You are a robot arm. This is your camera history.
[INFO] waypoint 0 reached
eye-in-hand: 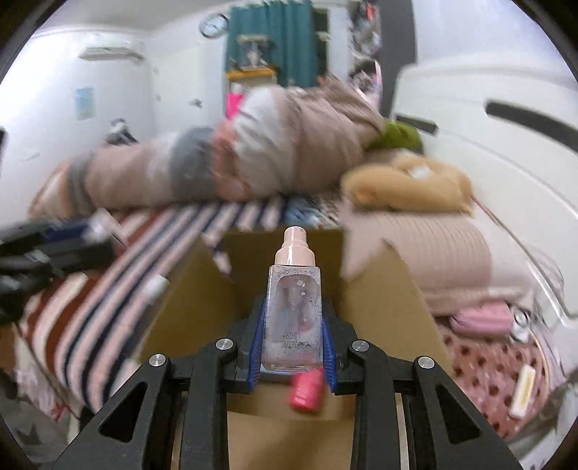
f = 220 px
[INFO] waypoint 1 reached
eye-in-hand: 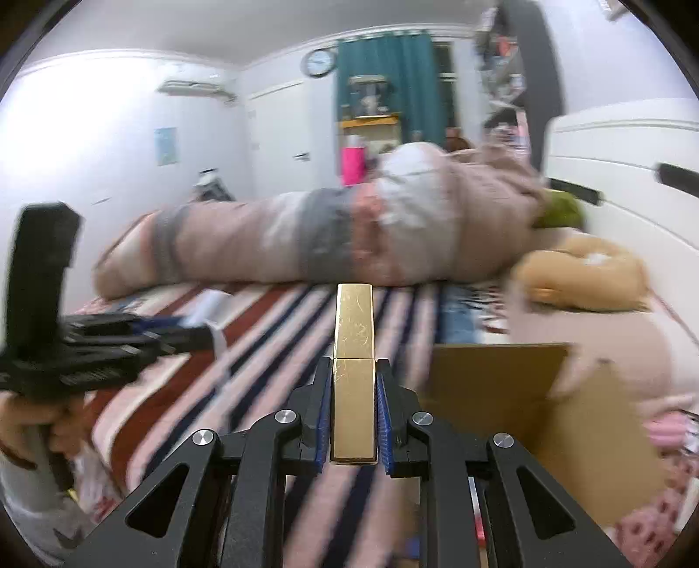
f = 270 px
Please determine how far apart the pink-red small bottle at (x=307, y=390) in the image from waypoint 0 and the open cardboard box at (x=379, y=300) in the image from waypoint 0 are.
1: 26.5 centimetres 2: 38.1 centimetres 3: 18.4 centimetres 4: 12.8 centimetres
4
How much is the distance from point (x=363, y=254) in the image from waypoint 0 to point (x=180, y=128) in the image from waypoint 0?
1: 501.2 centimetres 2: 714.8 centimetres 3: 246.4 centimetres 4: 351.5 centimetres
4
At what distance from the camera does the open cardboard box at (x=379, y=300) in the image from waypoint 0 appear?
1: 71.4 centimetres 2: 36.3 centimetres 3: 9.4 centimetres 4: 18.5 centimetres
4
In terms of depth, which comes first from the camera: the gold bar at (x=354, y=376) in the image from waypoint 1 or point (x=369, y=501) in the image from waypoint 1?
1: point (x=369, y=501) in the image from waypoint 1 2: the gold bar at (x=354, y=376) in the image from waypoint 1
2
